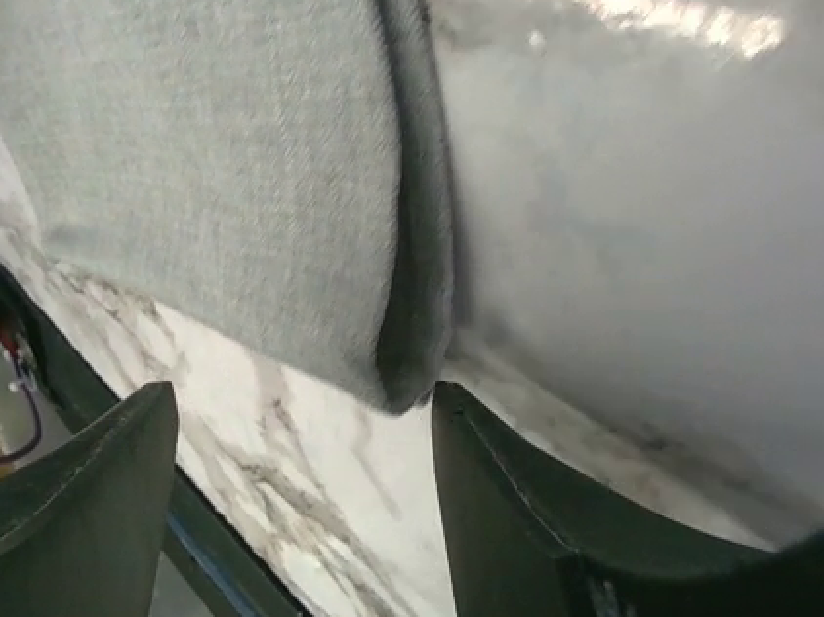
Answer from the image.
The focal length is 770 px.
(1) What lateral offset do the fingertips have to make up to be aligned with the cloth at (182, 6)? I need it in cm. Digits only. Positive means left.
Solution: 3.0
